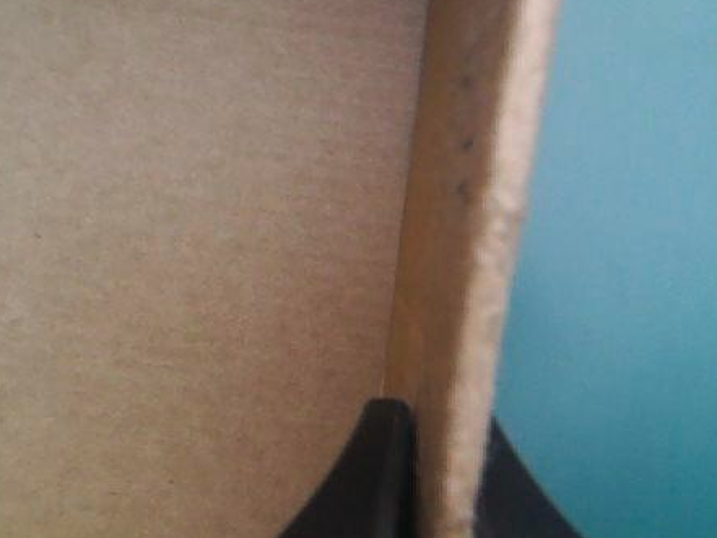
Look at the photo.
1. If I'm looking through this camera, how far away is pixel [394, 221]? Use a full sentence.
Pixel [394, 221] is at a depth of 0.198 m.
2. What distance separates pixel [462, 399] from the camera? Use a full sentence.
The range from the camera to pixel [462, 399] is 0.086 m.
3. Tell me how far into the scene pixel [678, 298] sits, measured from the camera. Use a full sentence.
The camera sees pixel [678, 298] at a depth of 0.209 m.
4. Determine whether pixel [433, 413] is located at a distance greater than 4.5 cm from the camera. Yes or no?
Yes
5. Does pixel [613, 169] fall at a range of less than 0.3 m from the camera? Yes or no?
Yes
